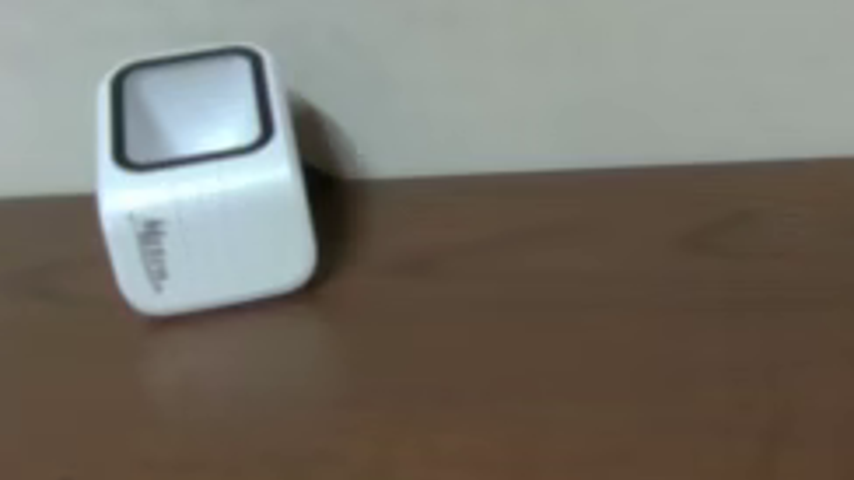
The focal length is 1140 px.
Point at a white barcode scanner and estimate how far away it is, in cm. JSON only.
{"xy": [204, 194], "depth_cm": 48.1}
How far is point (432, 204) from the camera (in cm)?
59.7
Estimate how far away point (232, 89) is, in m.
0.53
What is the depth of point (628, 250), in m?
0.53
